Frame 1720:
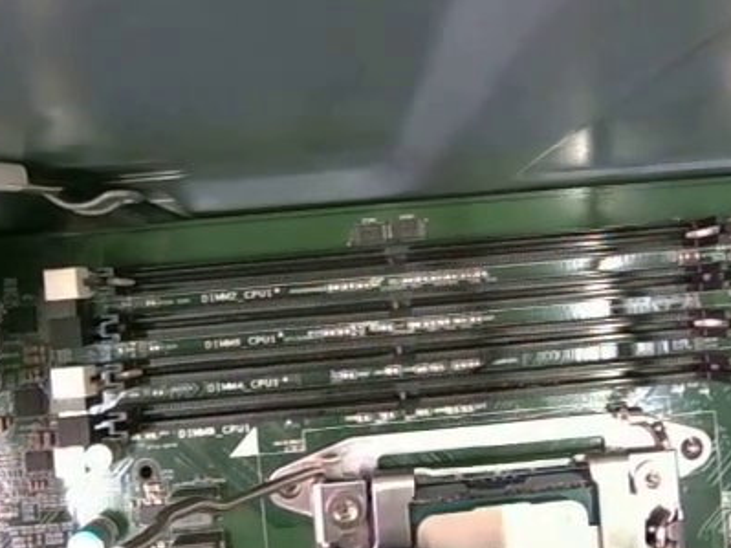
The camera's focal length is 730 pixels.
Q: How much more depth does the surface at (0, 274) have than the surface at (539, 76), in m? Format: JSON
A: {"estimate_m": 0.071}
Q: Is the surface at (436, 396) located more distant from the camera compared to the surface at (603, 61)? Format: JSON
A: {"estimate": true}
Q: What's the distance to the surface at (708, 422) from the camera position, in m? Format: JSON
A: {"estimate_m": 0.171}
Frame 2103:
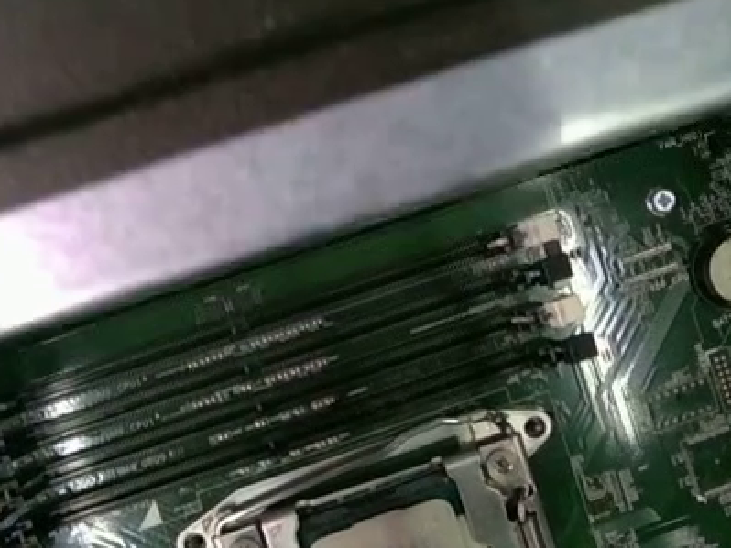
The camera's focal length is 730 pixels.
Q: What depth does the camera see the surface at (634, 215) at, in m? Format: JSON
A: {"estimate_m": 0.199}
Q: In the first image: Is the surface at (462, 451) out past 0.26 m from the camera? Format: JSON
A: {"estimate": false}
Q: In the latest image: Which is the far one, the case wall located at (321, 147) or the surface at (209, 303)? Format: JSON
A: {"estimate": "surface at (209, 303)"}
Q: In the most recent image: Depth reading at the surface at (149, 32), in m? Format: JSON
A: {"estimate_m": 0.040}
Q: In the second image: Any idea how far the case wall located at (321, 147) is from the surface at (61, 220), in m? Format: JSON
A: {"estimate_m": 0.015}
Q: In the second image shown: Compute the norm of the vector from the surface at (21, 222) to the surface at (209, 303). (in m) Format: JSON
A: {"estimate_m": 0.149}
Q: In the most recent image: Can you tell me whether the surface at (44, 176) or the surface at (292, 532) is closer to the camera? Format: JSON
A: {"estimate": "surface at (44, 176)"}
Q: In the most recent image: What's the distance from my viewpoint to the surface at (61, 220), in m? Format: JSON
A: {"estimate_m": 0.040}
